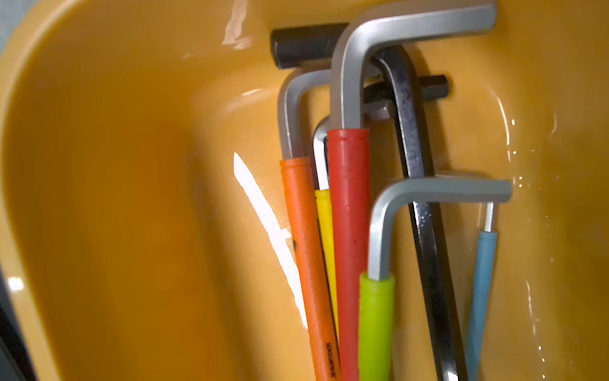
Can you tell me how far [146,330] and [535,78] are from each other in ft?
0.492

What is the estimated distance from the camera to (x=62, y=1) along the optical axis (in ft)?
0.306

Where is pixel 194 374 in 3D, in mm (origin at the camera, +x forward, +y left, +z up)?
(137, 40, -64)

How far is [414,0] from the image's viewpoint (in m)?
0.109

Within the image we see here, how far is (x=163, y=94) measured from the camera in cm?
13.8

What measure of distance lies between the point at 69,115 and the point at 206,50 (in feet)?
0.149

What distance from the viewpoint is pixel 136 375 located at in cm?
11.9

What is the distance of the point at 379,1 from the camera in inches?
4.54

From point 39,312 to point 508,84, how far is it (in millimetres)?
155

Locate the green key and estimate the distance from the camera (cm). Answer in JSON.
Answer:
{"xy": [377, 332], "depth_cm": 8.3}

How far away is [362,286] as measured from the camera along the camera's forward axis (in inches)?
3.38

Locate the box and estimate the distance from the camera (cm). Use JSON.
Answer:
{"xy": [69, 179], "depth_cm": 11.0}

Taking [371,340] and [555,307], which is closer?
[371,340]

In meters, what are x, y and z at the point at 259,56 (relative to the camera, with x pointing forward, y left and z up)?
(0.137, 0.015, 0.045)

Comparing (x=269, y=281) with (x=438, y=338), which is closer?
(x=438, y=338)

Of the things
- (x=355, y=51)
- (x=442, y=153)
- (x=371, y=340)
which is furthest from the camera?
(x=442, y=153)

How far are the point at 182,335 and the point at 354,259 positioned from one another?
2.79 inches

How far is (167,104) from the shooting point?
14.1 centimetres

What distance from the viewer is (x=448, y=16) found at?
104 mm
